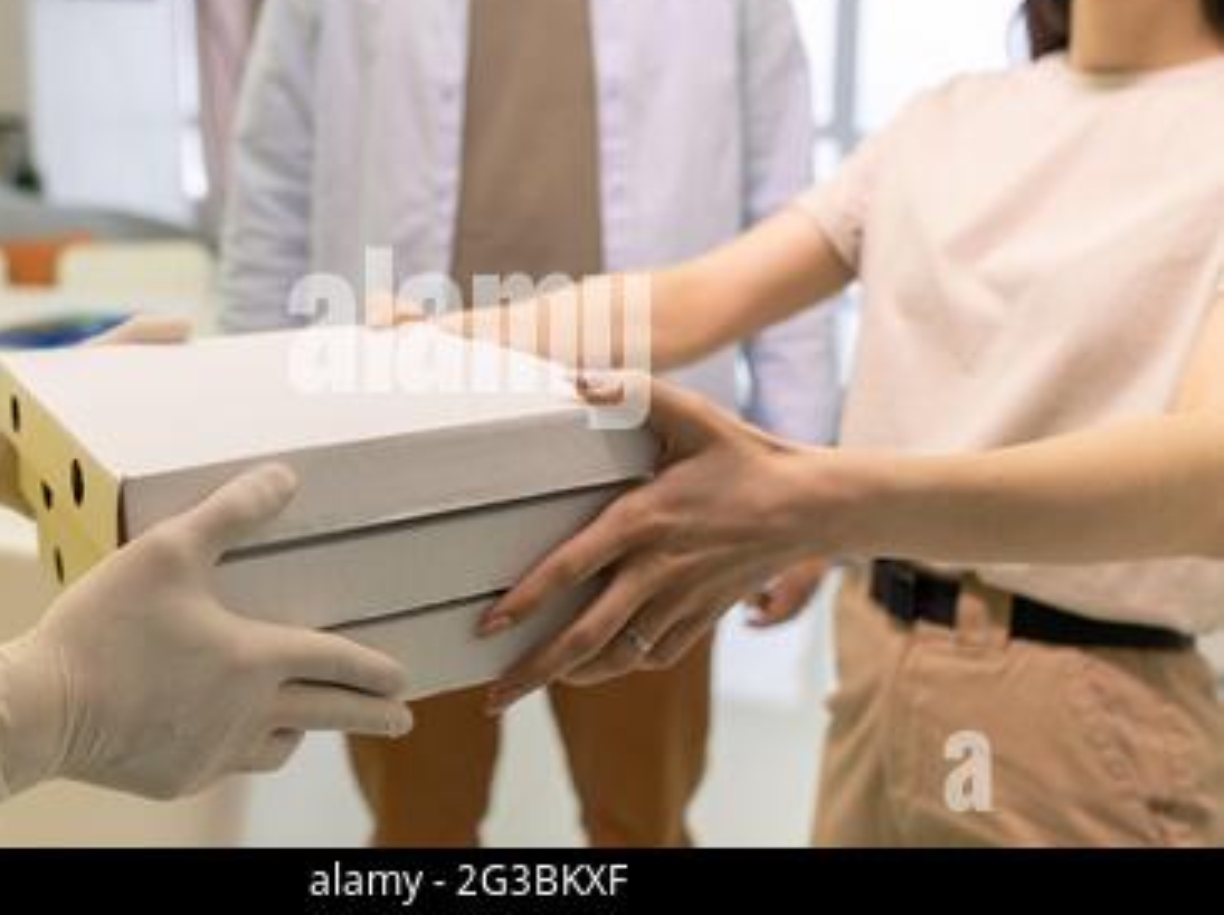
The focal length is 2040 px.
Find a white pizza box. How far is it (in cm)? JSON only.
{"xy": [303, 420], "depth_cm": 91.3}
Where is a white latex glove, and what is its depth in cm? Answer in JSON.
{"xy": [132, 682], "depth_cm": 87.7}
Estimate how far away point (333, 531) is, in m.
0.891
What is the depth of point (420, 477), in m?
0.900
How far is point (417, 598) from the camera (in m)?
0.922
